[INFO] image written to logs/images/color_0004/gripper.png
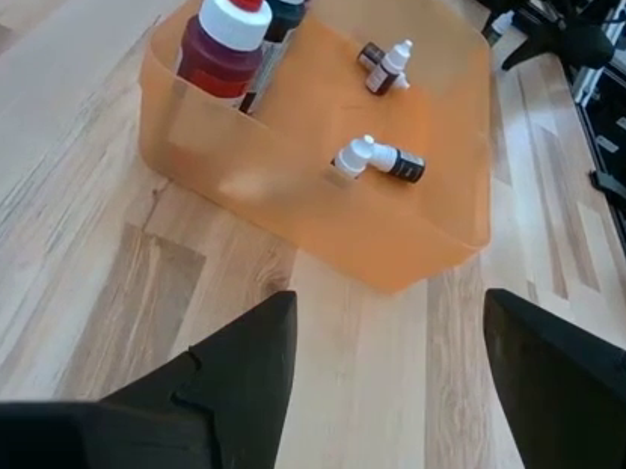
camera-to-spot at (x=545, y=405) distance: 76 mm.
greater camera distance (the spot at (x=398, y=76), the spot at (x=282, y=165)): The spot at (x=398, y=76).
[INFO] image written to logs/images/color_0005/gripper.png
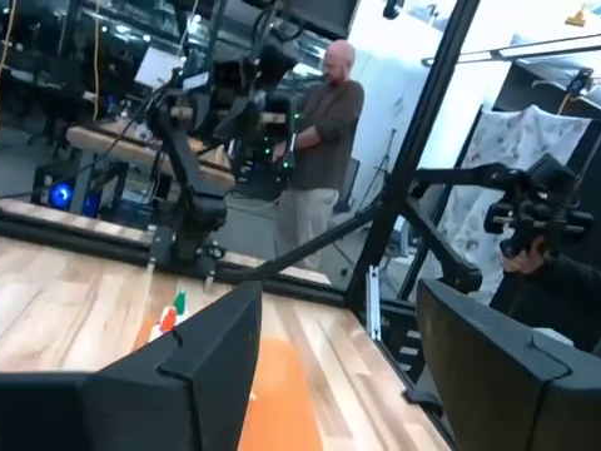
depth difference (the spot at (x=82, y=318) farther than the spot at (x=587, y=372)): 472 mm.
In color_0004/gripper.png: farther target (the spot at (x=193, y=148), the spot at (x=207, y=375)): The spot at (x=193, y=148).
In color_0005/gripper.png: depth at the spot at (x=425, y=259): 3490 mm.
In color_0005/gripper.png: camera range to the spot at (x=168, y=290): 689 mm.
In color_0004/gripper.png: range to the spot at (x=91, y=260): 218 mm.
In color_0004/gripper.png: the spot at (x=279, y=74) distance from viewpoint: 353 mm.
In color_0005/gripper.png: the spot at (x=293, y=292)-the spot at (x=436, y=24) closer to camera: The spot at (x=293, y=292).
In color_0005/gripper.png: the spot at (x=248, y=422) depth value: 447 mm.
